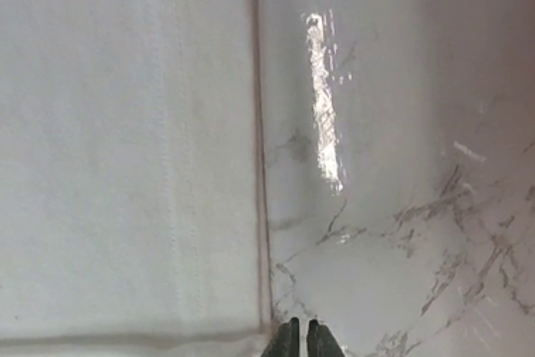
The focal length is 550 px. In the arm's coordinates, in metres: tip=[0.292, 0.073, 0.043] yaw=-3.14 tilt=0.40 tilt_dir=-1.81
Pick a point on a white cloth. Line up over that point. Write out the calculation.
White cloth: at (59, 148)
Spot straight below the gripper: (292, 277)
Error right in the picture ≈ -0.063 m
Error up in the picture ≈ 0.045 m
Picture right, in the arm's axes = (cos(yaw), sin(yaw)) = (cos(-3.14), sin(-3.14)) = (-1.000, -0.002)
Picture up, in the arm's axes = (-sin(yaw), cos(yaw)) = (0.002, -1.000)
Move = error right × picture right + error up × picture up = -0.063 × (-1.000, -0.002) + 0.045 × (0.002, -1.000) = (0.063, -0.045) m
New position = tip + move = (0.292, 0.073) + (0.063, -0.045) = (0.355, 0.028) m
Length of the move = √(0.063² + (-0.045)²) = 0.077 m
Lined up already (within 0.02 m)? 0.077 ≥ 0.02, so no
